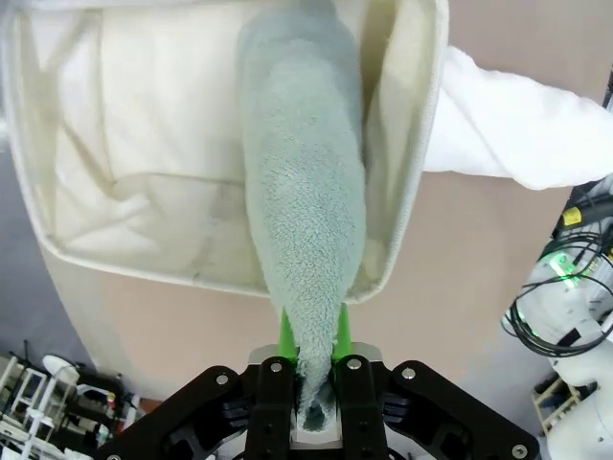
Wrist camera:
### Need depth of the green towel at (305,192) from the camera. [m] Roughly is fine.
0.15 m.

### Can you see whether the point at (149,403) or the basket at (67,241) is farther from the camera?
The point at (149,403).

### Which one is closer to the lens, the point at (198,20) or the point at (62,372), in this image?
The point at (198,20).

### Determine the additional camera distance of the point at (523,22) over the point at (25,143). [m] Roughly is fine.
0.03 m.

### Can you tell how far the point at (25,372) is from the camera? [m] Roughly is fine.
2.17 m.

